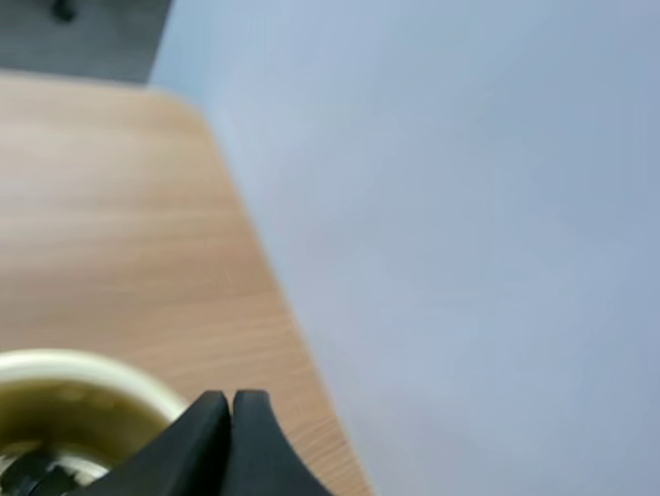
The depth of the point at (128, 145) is forty-three centimetres.
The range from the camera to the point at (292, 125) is thirty-eight centimetres.
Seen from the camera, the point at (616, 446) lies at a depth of twenty-two centimetres.
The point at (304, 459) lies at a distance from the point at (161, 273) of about sixteen centimetres.
